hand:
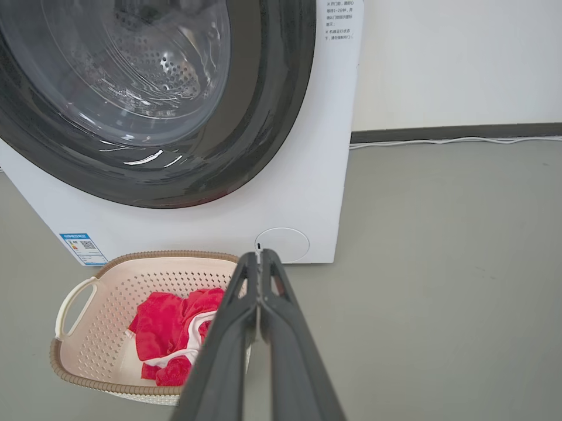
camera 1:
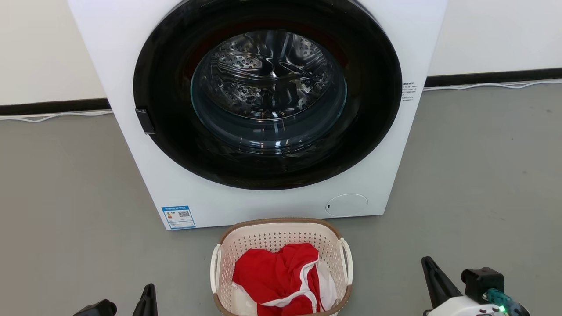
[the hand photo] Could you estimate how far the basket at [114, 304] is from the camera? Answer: 53.3 cm
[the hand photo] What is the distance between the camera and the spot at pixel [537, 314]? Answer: 58.9 cm
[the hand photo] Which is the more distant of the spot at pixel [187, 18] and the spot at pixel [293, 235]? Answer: The spot at pixel [293, 235]
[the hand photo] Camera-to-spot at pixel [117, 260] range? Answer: 52.6 cm
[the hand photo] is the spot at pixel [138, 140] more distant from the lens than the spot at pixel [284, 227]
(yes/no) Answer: No
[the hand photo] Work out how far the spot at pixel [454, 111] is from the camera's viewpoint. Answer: 117.9 cm
